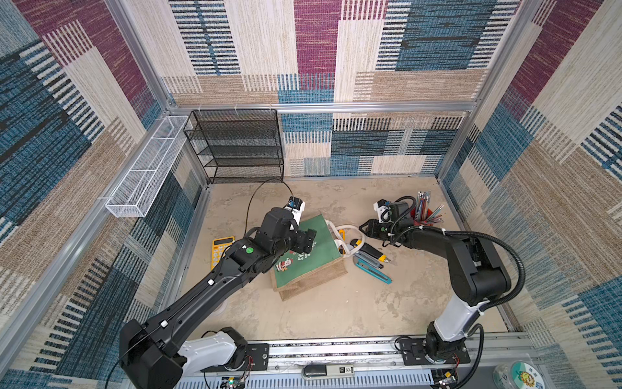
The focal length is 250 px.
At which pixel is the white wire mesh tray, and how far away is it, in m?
(173, 130), 0.937 m
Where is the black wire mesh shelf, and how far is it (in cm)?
(231, 145), 111.4 cm
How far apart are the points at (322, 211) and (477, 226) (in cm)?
64.4
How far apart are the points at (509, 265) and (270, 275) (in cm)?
82.0
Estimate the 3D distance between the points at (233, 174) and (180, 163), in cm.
25.7
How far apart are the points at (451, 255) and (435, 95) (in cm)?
69.7
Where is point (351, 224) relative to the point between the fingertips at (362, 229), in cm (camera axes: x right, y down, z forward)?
-3.6, -1.2, 7.0
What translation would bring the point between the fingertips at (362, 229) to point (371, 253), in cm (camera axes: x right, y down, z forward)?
2.8, 9.1, -2.3
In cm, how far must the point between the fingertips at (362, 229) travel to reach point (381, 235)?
11.9
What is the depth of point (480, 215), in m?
0.991
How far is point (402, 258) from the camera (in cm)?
96.1
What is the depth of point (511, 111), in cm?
81.6
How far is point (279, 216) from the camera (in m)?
0.561
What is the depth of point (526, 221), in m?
0.769
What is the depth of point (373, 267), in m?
0.925
